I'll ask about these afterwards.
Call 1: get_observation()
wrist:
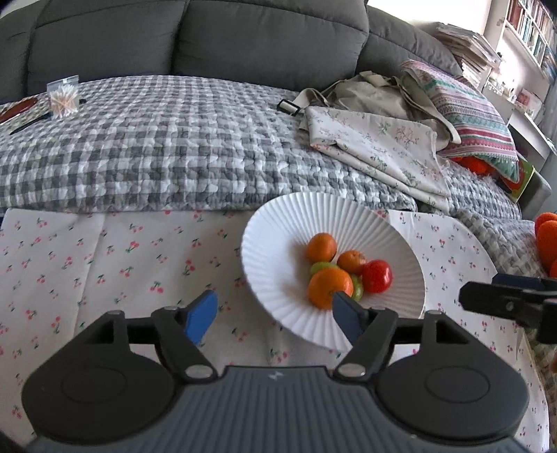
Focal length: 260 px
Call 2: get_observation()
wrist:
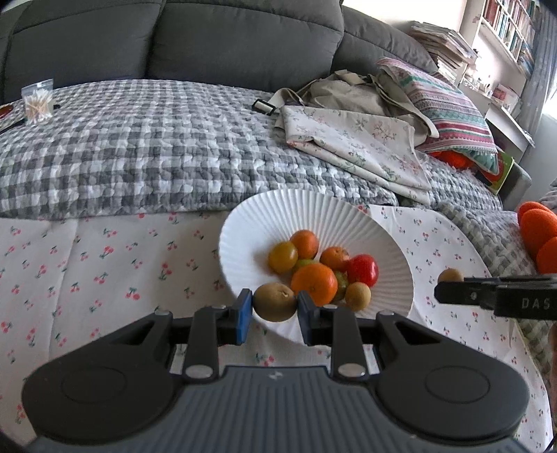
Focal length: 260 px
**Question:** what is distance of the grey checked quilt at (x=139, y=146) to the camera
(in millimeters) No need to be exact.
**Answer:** 291 mm

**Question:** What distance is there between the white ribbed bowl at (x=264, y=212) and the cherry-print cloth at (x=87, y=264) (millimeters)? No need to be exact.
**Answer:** 211 mm

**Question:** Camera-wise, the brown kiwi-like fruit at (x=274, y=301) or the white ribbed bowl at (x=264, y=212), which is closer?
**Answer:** The brown kiwi-like fruit

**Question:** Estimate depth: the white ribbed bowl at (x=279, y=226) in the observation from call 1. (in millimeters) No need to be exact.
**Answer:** 299 mm

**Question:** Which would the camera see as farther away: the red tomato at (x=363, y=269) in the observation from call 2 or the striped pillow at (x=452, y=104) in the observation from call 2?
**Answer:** The striped pillow

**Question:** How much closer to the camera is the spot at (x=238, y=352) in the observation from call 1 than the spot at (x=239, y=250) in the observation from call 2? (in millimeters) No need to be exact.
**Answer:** 36 mm

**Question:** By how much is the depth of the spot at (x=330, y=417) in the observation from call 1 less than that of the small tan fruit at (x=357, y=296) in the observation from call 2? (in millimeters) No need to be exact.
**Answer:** 186 mm

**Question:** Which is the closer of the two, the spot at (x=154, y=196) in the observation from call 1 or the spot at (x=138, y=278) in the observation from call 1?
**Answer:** The spot at (x=138, y=278) in the observation from call 1

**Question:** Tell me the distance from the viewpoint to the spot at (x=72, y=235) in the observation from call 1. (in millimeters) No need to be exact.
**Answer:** 254 mm

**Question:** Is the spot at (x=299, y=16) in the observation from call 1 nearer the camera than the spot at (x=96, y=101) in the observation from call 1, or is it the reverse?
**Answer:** The spot at (x=96, y=101) in the observation from call 1

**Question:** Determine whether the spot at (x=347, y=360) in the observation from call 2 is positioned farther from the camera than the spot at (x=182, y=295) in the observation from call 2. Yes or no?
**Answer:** No

